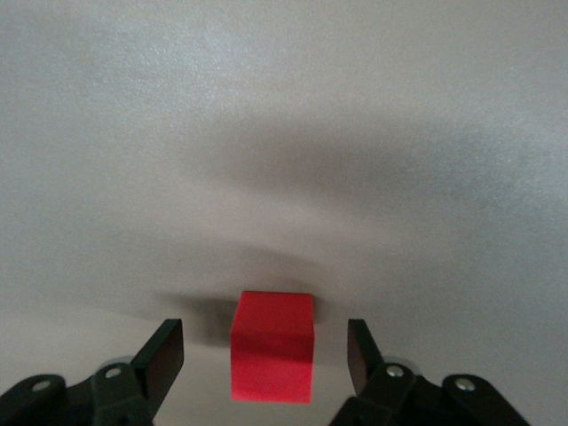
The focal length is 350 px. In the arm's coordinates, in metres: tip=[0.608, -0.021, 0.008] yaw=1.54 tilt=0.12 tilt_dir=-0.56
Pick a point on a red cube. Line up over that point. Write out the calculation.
Red cube: pixel (272, 323)
Going straight down, the gripper lands at: (265, 346)
Offset right in the image ≈ 0.006 m
Offset up in the image ≈ 0.021 m
Image right, in the arm's axes = (cos(yaw), sin(yaw)) = (cos(1.54), sin(1.54)) = (0.031, 1.000)
Image up, in the arm's axes = (-sin(yaw), cos(yaw)) = (-1.000, 0.031)
Move = offset right · image right + offset up · image up = 0.006 · (0.031, 1.000) + 0.021 · (-1.000, 0.031) = (-0.021, 0.007) m
New position = tip + move = (0.608, -0.021) + (-0.021, 0.007) = (0.587, -0.014) m
Distance to move = √((-0.021)² + 0.007²) = 0.022 m
Lined up before moving (within 0.02 m)? 0.022 ≥ 0.02, so no
